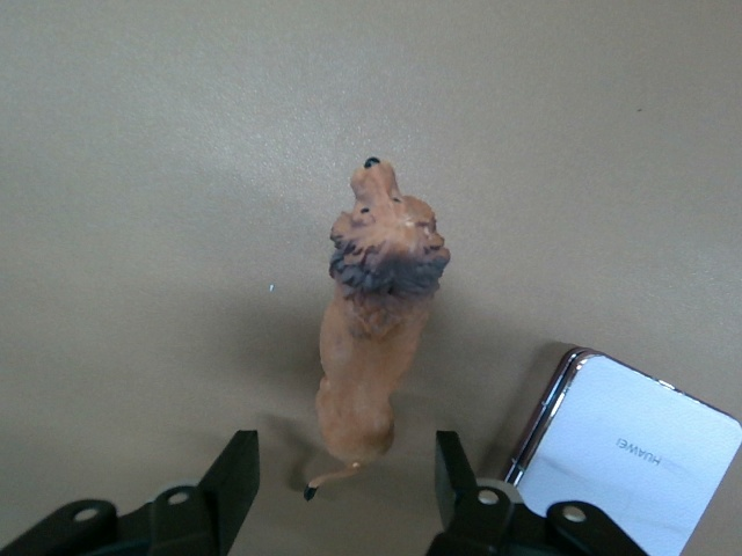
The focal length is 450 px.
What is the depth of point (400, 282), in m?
0.12
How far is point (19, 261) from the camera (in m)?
0.18
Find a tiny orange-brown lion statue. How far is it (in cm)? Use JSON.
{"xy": [390, 257], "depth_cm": 10.8}
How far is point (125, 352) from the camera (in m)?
0.18
